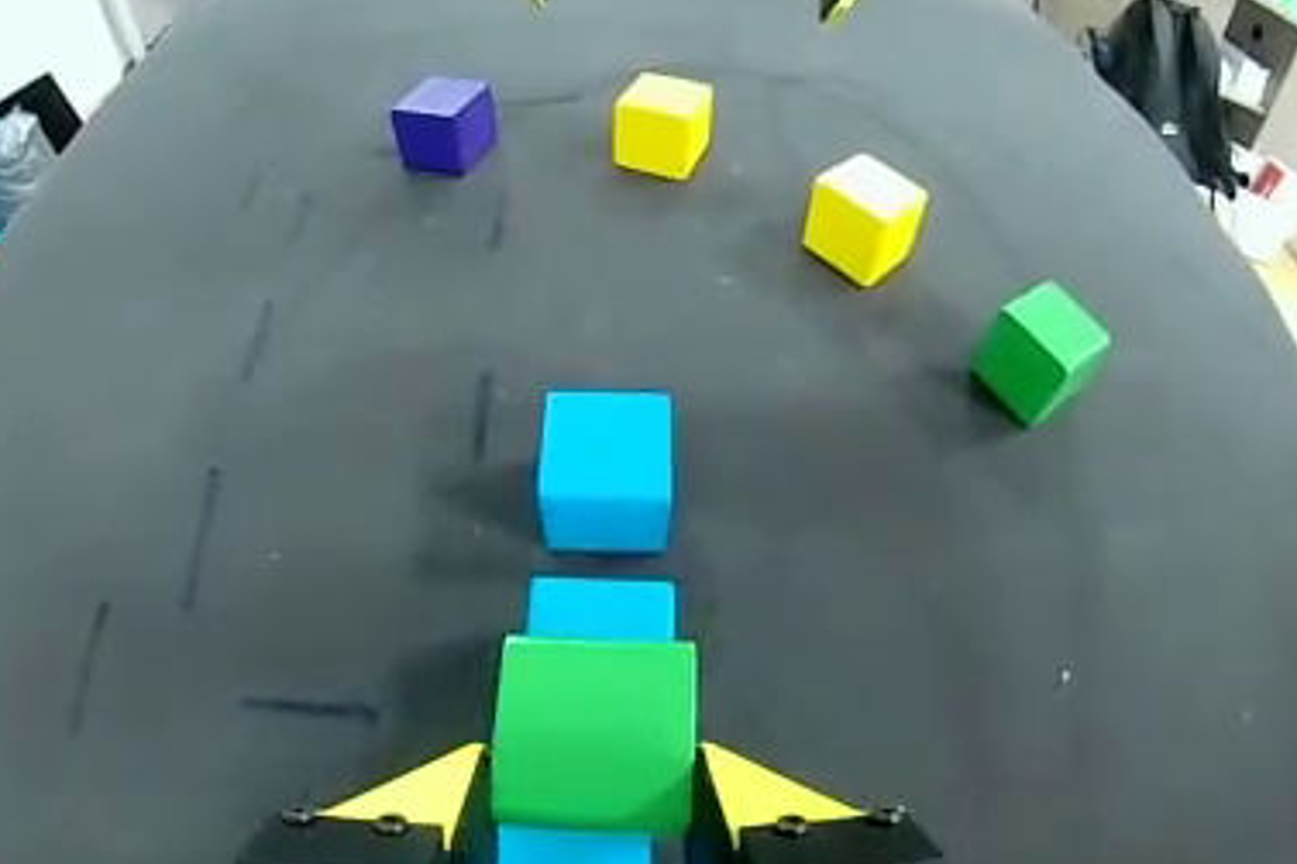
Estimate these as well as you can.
Question: Does dragging the purple cube at pixel (445, 118) leftward take it away from the middle of the image? Format: JSON
Answer: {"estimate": "yes"}

Question: A robot must reject the incorrect claim about distance to the camera. Which does it reject: the green cube at pixel (593, 748) is nearer or the blue cube at pixel (607, 438) is nearer? Format: JSON
Answer: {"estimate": "the blue cube is nearer"}

Question: If you set aside whichever of the green cube at pixel (593, 748) and the blue cube at pixel (607, 438) is farther from the camera, is the green cube at pixel (593, 748) what remains? Format: JSON
Answer: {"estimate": "yes"}

Question: After turning this image a quarter turn clockwise, is the blue cube at pixel (607, 438) above or below the yellow cube at pixel (868, 208)? Format: JSON
Answer: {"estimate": "above"}

Question: Which image direction, left or right, takes a centred tool away from the purple cube at pixel (445, 118)? Format: JSON
Answer: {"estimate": "right"}

Question: Picture this frame reflected across its vertical center line. On which side of the blue cube at pixel (607, 438), right or left, does the yellow cube at pixel (868, 208) land? Format: JSON
Answer: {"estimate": "left"}

